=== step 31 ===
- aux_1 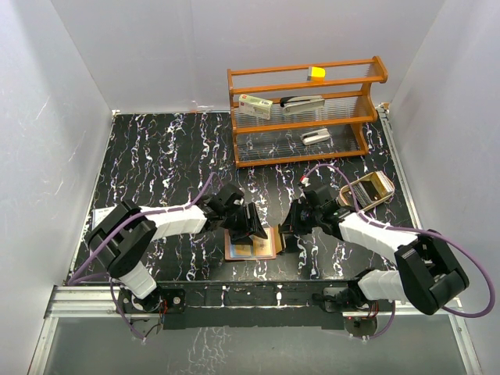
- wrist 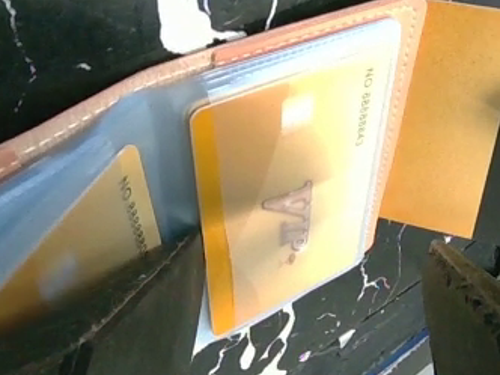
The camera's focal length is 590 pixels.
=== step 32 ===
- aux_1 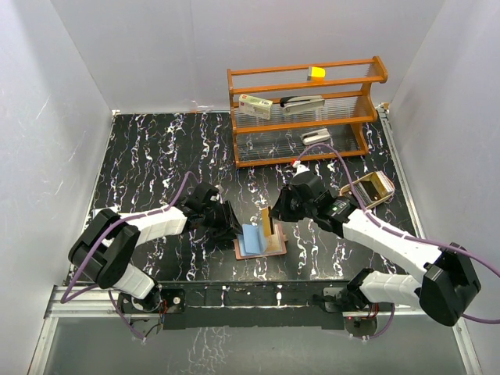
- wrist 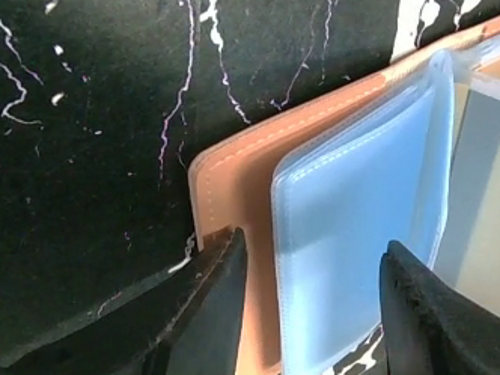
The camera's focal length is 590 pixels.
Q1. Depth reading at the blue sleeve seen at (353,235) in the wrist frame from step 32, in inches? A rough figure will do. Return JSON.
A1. {"estimate_in": 7}

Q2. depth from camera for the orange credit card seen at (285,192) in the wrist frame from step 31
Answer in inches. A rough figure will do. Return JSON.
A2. {"estimate_in": 6}

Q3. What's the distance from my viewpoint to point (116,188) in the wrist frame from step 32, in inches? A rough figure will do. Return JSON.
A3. {"estimate_in": 5}

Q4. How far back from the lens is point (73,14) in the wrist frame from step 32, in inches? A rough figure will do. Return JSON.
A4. {"estimate_in": 4}

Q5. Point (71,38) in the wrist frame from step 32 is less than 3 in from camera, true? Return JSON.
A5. {"estimate": false}

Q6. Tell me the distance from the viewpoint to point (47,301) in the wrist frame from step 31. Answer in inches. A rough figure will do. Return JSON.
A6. {"estimate_in": 5}

